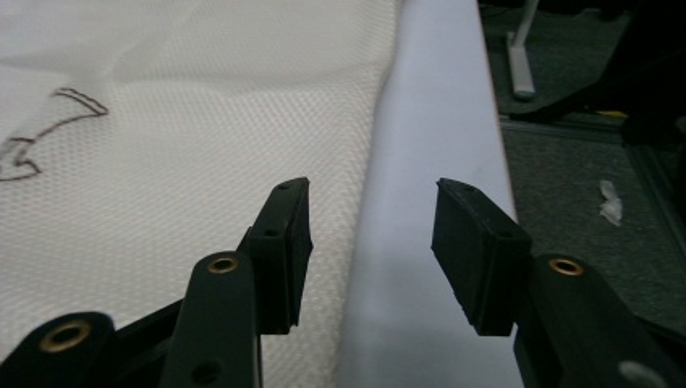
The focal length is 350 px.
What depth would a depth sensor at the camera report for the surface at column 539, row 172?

Approximately 105.8 centimetres

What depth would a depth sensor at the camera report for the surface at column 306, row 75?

Approximately 23.9 centimetres

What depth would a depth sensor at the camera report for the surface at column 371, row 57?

Approximately 25.0 centimetres

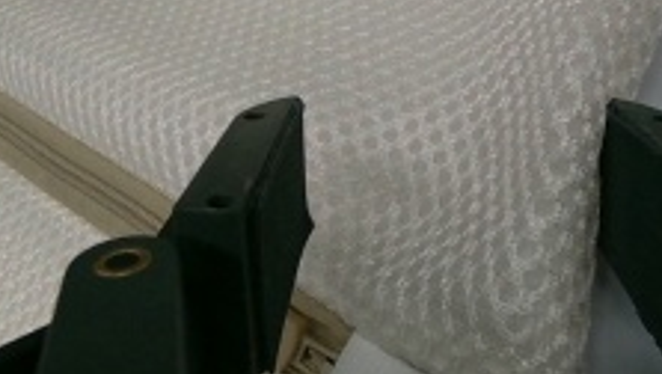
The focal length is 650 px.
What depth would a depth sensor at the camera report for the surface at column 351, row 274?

Approximately 9.8 centimetres

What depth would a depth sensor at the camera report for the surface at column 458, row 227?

Approximately 9.3 centimetres

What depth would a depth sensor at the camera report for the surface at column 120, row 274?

Approximately 6.6 centimetres

